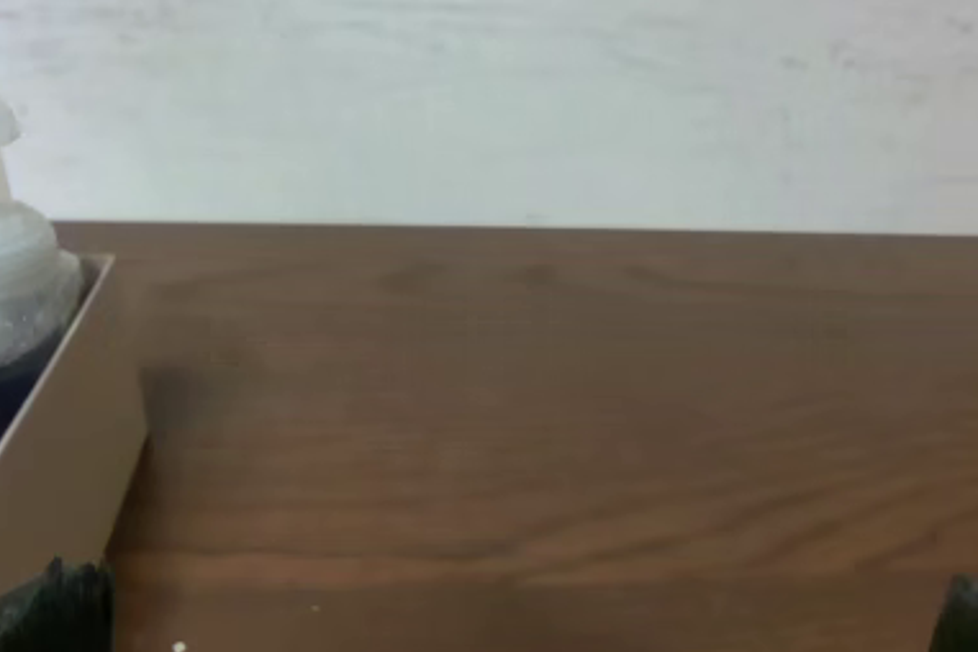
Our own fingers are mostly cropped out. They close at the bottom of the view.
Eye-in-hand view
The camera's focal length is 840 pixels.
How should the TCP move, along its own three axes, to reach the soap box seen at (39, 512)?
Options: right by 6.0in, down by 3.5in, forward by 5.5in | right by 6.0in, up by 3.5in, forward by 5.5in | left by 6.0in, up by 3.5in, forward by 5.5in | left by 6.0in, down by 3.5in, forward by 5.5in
left by 6.0in, down by 3.5in, forward by 5.5in
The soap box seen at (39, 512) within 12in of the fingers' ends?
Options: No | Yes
Yes
